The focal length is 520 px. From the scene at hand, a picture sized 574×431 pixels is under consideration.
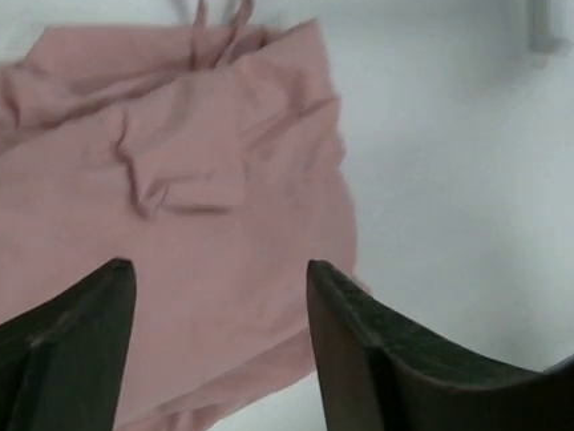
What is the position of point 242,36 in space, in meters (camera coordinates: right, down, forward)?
(-0.034, -0.136, 0.394)

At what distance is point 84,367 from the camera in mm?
99

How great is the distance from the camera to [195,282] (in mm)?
335

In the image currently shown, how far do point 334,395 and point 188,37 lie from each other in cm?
32.3

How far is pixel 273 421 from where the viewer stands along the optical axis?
0.420 m

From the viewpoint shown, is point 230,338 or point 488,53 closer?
point 230,338

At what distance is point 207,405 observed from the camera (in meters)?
0.358

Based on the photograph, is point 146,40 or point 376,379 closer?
point 376,379

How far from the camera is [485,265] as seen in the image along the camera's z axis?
0.553 m

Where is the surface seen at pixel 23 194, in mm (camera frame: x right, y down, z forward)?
(-146, -11, 274)

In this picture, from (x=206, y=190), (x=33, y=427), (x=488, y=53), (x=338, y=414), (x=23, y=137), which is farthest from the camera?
(x=488, y=53)

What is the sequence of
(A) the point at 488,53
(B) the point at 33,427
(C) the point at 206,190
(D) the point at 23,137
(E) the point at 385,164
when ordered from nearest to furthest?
(B) the point at 33,427 → (D) the point at 23,137 → (C) the point at 206,190 → (E) the point at 385,164 → (A) the point at 488,53

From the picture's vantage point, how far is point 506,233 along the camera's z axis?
0.571m

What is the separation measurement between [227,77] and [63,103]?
11.0 cm

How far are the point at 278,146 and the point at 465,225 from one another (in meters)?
0.255

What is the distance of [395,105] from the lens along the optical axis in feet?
1.605

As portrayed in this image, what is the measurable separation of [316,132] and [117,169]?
157 mm

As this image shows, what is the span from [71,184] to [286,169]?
0.152 m

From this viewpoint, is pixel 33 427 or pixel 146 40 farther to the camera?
pixel 146 40

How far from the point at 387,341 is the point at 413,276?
0.426 meters

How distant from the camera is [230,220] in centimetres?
34.8

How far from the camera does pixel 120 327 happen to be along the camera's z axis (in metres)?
0.131

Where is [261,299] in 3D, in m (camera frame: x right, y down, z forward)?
(-0.019, 0.059, 0.367)
